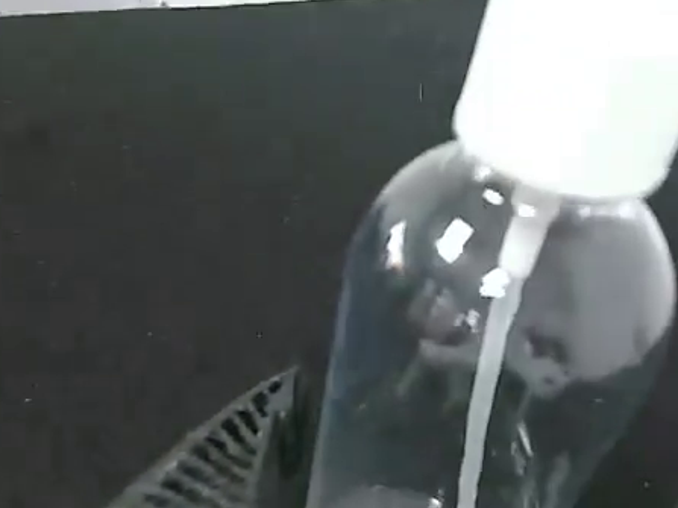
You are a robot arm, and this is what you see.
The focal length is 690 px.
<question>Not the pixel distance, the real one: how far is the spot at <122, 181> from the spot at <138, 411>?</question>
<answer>Around 8.4 centimeters.</answer>
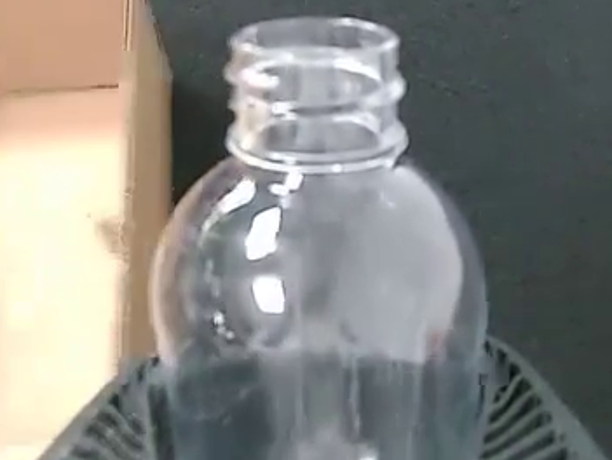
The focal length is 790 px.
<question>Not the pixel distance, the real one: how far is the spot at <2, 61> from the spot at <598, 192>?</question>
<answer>Around 19.3 centimeters.</answer>
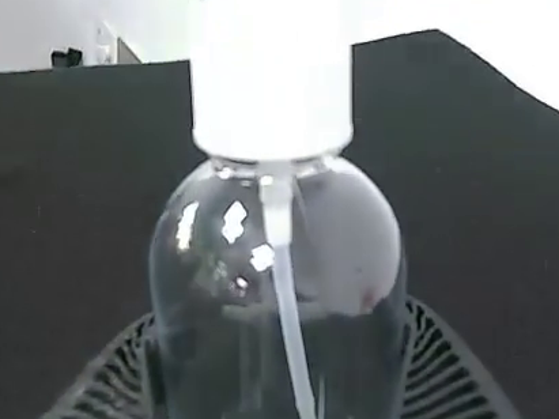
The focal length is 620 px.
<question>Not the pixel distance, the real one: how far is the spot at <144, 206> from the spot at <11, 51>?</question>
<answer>Around 144.8 centimeters.</answer>
